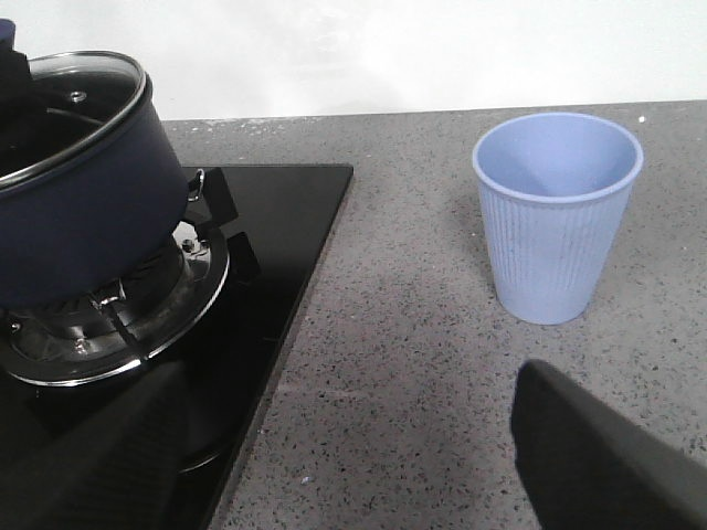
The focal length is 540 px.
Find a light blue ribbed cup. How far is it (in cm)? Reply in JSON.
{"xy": [558, 171], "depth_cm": 31.6}
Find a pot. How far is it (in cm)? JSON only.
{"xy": [94, 192], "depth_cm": 29.5}
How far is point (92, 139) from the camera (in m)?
0.285
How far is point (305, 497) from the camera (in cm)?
27.8
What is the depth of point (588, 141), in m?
0.298
